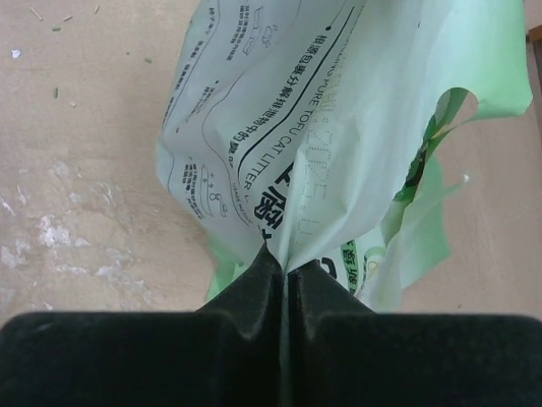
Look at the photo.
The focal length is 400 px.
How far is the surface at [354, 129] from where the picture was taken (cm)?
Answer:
12.1
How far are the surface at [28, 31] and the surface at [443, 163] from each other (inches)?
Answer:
13.3
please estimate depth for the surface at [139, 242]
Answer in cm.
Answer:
29.9
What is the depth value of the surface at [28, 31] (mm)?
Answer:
275
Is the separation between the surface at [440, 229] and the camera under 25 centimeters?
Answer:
no
